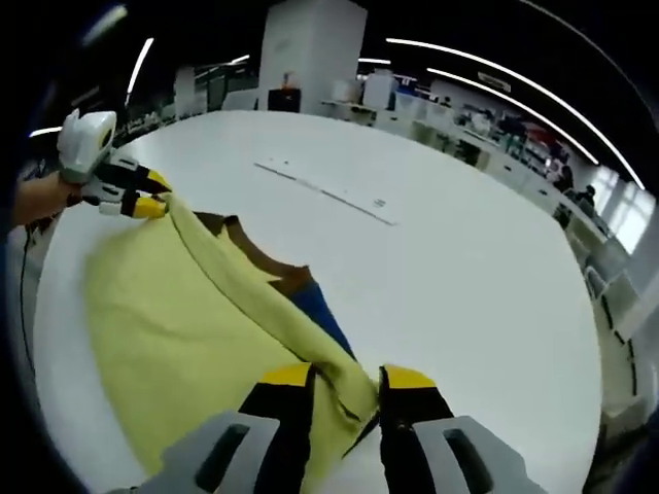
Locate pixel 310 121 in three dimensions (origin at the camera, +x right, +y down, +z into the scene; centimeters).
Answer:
(-11.9, -55.6, 72.1)

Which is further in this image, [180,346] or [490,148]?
[490,148]

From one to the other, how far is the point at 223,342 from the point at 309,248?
12.1 cm

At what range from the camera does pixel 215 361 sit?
0.116 metres

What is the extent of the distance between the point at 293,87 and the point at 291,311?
2.845m

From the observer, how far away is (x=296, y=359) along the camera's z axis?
12.4cm

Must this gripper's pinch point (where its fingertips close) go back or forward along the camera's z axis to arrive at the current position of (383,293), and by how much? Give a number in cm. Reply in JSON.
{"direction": "forward", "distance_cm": 5.8}

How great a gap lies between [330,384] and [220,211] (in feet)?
0.784

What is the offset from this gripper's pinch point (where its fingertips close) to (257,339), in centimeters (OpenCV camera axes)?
(-6.7, -0.4, 0.6)

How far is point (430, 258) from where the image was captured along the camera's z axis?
0.744 ft

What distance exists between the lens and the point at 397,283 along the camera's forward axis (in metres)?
0.196

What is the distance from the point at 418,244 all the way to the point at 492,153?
1.985 meters

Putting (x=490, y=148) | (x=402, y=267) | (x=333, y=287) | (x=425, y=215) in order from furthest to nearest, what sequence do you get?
(x=490, y=148)
(x=425, y=215)
(x=402, y=267)
(x=333, y=287)

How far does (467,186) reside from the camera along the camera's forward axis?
43.0 centimetres

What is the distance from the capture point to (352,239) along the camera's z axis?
0.233 meters

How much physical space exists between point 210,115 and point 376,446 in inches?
66.04

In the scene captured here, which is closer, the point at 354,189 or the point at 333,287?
the point at 333,287

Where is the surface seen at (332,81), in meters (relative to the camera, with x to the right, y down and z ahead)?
(-0.118, -2.420, 2.159)

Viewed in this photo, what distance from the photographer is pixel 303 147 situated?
44.8 cm

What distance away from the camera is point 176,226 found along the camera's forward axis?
7.75 inches

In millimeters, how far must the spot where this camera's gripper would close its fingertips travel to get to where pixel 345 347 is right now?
20

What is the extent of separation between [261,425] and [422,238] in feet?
0.815

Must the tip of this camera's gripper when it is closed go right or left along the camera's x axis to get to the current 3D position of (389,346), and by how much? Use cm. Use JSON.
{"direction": "right", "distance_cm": 2.5}

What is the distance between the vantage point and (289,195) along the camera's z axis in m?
0.286

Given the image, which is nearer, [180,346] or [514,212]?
[180,346]

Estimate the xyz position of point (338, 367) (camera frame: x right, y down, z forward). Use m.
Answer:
(-0.001, 0.059, 0.113)

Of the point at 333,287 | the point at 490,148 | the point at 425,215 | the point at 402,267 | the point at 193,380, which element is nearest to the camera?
the point at 193,380
